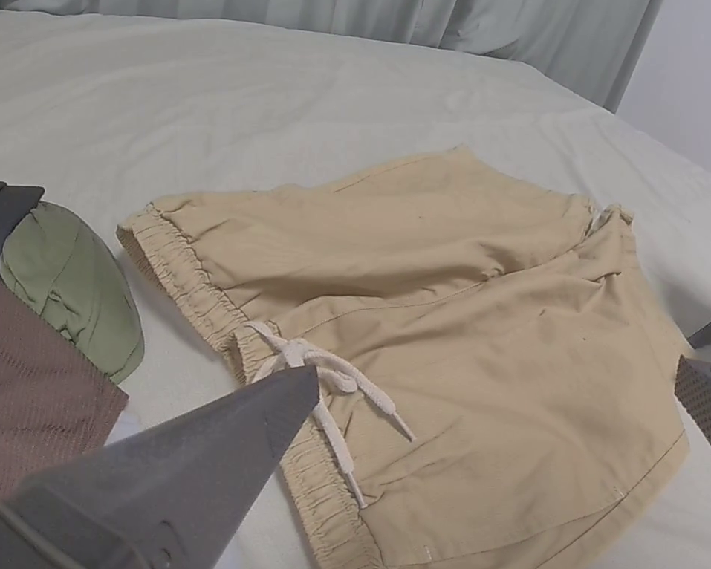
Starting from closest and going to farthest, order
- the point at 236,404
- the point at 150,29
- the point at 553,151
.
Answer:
the point at 236,404, the point at 553,151, the point at 150,29

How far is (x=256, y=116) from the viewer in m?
0.525

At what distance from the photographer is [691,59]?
1236 mm

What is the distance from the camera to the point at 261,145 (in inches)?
18.60

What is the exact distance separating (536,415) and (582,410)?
0.036m

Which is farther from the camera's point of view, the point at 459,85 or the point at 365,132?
the point at 459,85

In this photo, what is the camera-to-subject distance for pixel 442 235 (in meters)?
0.379

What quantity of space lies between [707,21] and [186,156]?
233.7 cm

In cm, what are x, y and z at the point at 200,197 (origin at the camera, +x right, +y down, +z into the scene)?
(-13.0, -6.5, 32.0)

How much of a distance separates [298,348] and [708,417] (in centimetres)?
21.2

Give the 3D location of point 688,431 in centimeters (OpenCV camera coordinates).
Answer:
(25.9, 14.6, 24.5)

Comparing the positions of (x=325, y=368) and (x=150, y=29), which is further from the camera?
(x=150, y=29)

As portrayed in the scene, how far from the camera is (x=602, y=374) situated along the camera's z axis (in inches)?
10.46

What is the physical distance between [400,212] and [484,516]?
27.0cm

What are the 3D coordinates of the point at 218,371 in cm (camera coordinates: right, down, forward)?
(-9.2, 5.9, 26.9)

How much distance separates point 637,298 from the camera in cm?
33.2

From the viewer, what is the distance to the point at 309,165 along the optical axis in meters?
0.458

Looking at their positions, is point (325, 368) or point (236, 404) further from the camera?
point (325, 368)

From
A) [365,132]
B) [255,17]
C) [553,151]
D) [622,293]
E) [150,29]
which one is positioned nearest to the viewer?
[622,293]

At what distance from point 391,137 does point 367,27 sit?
83.0cm

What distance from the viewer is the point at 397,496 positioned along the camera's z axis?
21.5cm

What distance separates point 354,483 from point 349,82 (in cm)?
70.5

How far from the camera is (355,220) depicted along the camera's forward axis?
357mm
